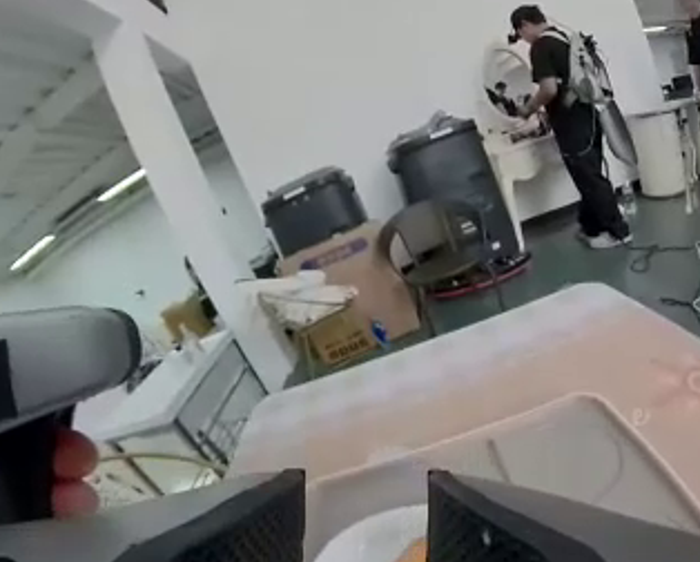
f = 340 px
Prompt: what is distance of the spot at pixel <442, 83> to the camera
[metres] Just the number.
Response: 2.325

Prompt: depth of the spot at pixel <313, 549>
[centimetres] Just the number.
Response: 24.4

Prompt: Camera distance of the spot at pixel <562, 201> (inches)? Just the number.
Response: 100.8

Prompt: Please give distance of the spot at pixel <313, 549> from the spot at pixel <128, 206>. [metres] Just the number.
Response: 5.802

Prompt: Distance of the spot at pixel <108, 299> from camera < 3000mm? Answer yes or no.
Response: no

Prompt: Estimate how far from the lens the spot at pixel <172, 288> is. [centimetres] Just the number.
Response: 509.7

